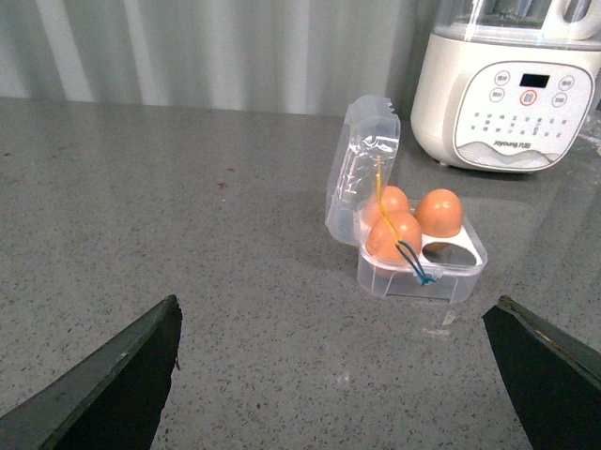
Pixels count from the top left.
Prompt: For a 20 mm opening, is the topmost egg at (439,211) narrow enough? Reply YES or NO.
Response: NO.

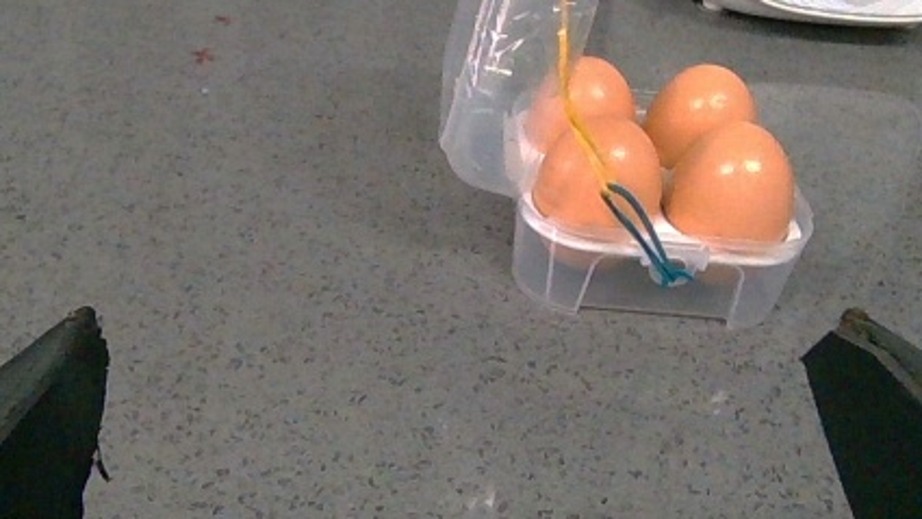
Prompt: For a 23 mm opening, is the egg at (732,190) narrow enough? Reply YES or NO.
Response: NO.

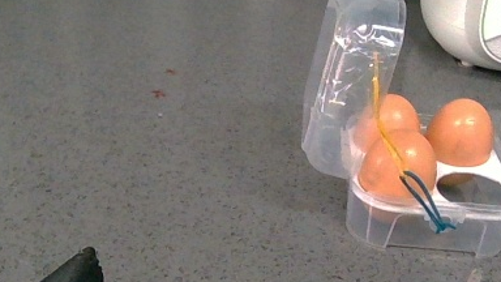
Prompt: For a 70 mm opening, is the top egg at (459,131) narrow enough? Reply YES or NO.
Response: YES.

